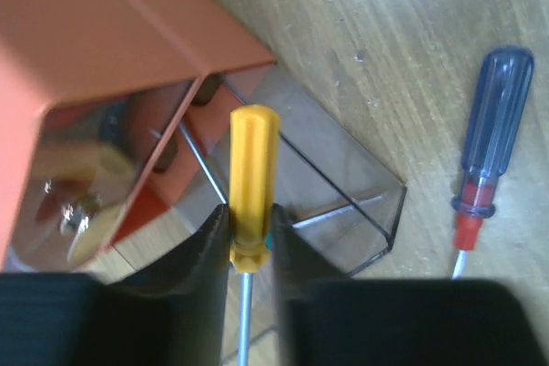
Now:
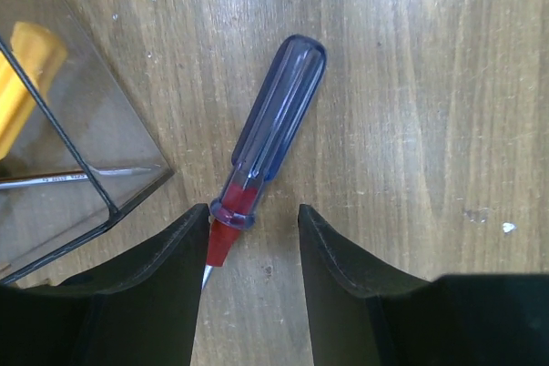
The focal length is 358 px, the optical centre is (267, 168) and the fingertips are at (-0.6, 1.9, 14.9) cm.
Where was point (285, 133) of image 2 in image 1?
[507, 132]
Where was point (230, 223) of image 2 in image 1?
[474, 215]
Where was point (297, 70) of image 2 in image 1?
[506, 78]
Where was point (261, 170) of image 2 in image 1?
[493, 168]
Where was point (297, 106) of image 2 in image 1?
[513, 108]
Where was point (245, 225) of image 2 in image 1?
[488, 214]
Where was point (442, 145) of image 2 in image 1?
out of view
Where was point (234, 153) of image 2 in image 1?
[462, 158]
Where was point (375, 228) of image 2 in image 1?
out of view
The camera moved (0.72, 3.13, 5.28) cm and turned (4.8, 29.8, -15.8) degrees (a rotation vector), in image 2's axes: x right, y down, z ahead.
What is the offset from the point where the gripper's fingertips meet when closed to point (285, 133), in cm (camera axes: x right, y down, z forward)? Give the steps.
Same point in image 1: (507, 132)
Lens distortion: small
Corrected for the turn = (507, 132) rotated by (-4.8, -29.8, 15.8) degrees = (291, 198)
Disparity in y = 198 - 133 = 65 px
Pixels from centre = 198 - 168 = 30 px
Depth = (focal length * move down - pixels from centre * move ahead) / disparity = (358 * 3.13 - 30 * 5.28) / 65 = (1120.54 - 158.4) / 65 = 962.14 / 65 = 14.8 cm
Right of the camera = (x - centre x) * depth / focal length = (285 - 267) * 14.8 / 358 = 0.7 cm
Down from the camera = (y - centre y) * depth / focal length = (133 - 168) * 14.8 / 358 = -1.4 cm
Offset = (right, down, depth) - fingertips = (0.7, -1.4, 14.8) - (-0.6, 1.9, 14.9) = (1.3, -3.3, -0.1) cm
Would closing now pinch that exact spot? no
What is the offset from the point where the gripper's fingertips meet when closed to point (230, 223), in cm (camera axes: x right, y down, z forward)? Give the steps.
Same point in image 1: (474, 215)
Lens distortion: small
Corrected for the turn = (474, 215) rotated by (-4.8, -29.8, 15.8) degrees = (251, 263)
Disparity in y = 263 - 223 = 40 px
Pixels from centre = 263 - 168 = 95 px
Depth = (focal length * move down - pixels from centre * move ahead) / disparity = (358 * 3.13 - 95 * 5.28) / 40 = (1120.54 - 501.6) / 40 = 618.94 / 40 = 15.5 cm
Right of the camera = (x - centre x) * depth / focal length = (230 - 267) * 15.5 / 358 = -1.6 cm
Down from the camera = (y - centre y) * depth / focal length = (223 - 168) * 15.5 / 358 = 2.4 cm
Offset = (right, down, depth) - fingertips = (-1.6, 2.4, 15.5) - (-0.6, 1.9, 14.9) = (-1.0, 0.5, 0.6) cm
Would closing now pinch that exact spot? yes
